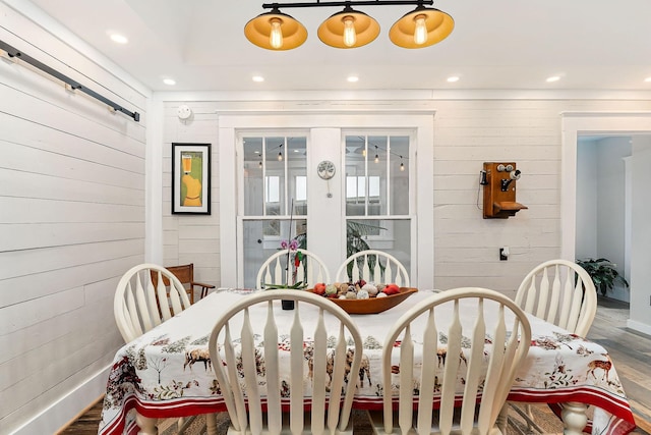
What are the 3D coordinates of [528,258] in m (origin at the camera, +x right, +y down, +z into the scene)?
(1.88, 0.38, 2.91)

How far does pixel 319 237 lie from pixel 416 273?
963 mm

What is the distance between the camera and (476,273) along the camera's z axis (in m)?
2.91

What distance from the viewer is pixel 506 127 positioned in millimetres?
2908

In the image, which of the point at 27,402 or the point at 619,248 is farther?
the point at 619,248

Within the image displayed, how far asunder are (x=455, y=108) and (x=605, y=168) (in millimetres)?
4015

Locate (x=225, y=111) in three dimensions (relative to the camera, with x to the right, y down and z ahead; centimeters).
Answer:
(-92, -97, 287)

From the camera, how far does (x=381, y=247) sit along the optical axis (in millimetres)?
3020

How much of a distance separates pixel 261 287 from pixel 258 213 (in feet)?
3.40

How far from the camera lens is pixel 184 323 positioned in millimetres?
1444

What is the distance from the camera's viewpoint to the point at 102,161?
228cm

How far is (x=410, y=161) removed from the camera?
118 inches

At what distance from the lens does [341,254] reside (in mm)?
2934

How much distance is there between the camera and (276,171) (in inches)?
118

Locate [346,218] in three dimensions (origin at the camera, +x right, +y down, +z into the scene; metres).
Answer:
(0.20, 0.01, 2.98)

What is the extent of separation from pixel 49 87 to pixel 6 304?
1.24 m

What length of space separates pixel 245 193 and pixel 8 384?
1.98m

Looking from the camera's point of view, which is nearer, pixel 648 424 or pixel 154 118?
pixel 648 424

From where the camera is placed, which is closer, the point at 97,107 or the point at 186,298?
the point at 186,298

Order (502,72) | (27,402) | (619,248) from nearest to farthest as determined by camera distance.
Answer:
(27,402), (502,72), (619,248)

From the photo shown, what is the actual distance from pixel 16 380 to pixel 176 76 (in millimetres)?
2262

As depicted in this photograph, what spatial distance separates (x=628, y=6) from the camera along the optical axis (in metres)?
2.12

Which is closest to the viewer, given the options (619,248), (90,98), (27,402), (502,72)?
(27,402)
